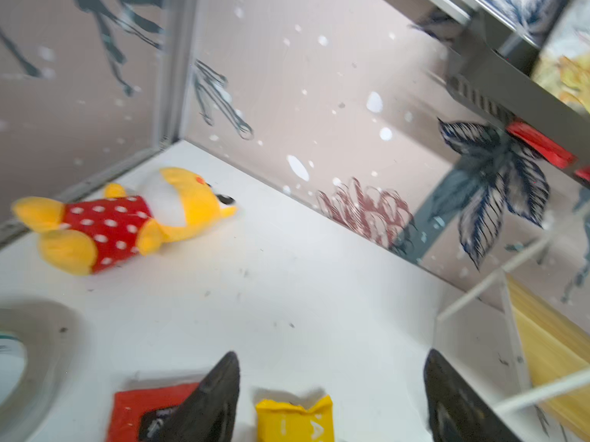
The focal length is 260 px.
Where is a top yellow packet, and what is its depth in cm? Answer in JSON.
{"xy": [292, 427], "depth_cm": 26.8}
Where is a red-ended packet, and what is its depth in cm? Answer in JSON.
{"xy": [143, 408], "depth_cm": 22.5}
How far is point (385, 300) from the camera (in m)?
0.493
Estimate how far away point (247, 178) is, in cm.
54.5
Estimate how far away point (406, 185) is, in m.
0.568
